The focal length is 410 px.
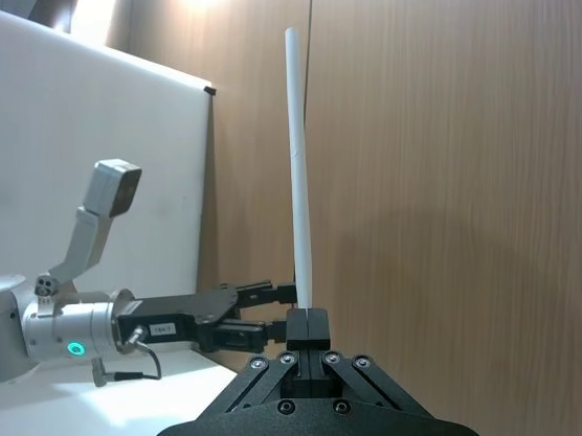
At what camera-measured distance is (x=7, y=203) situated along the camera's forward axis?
76.2 cm

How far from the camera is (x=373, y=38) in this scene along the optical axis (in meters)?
0.682

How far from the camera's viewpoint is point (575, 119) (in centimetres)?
46.1

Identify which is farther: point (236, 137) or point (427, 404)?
point (236, 137)

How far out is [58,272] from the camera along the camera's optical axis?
34.0 centimetres

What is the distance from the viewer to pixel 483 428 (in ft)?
1.686

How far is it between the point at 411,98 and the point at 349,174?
0.156 m

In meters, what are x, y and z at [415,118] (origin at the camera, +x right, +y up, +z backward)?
(0.183, 0.147, -0.614)

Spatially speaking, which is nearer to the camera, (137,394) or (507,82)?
(507,82)

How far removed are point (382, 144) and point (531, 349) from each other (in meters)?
0.347

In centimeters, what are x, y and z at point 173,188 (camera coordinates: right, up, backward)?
(-28.8, 7.2, -99.8)

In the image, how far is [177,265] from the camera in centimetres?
101.2

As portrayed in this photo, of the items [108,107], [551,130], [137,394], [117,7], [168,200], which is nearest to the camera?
[551,130]

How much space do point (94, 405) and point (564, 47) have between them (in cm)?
85.5

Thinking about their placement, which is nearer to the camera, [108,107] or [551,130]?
[551,130]

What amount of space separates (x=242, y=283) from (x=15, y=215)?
18.53 inches

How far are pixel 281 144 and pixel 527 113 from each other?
0.457m

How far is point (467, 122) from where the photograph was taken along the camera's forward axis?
0.553 meters

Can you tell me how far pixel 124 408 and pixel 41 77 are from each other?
647mm

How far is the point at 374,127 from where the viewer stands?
667mm

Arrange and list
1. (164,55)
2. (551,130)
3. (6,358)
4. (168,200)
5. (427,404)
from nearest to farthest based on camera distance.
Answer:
(6,358) → (551,130) → (427,404) → (168,200) → (164,55)

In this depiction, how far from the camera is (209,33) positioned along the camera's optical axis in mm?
1086

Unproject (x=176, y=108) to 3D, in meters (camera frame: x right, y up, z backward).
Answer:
(-0.280, 0.269, -1.000)
